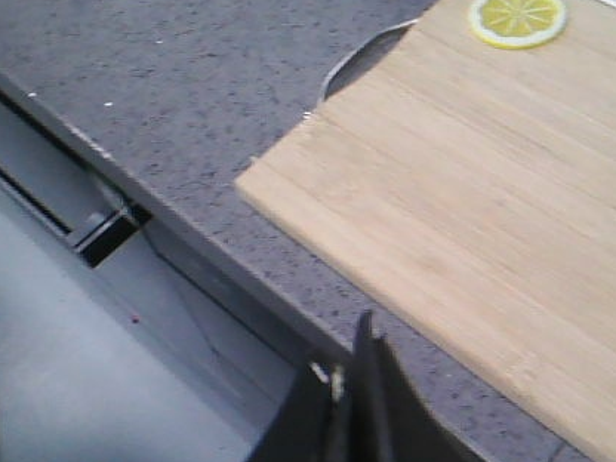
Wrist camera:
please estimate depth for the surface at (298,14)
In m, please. Its depth is about 0.496m.
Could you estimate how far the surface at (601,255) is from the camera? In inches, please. 13.7in or so.
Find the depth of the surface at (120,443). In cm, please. Somewhere near 120.1cm.
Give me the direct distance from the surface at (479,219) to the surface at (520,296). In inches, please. That's roughly 1.9in.
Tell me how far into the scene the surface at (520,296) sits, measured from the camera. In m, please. About 0.342m.
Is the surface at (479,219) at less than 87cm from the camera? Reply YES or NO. YES.
